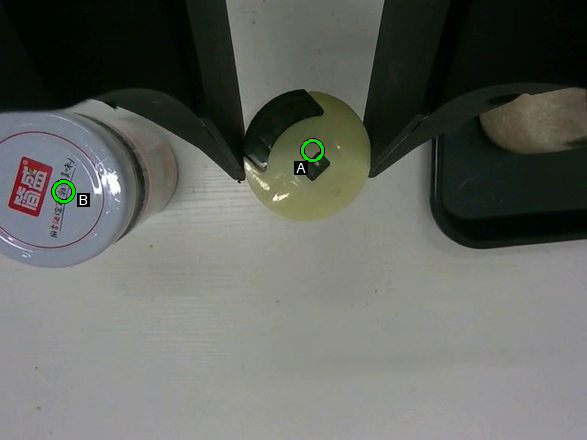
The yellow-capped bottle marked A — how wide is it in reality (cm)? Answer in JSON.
{"result_cm": 4.4}

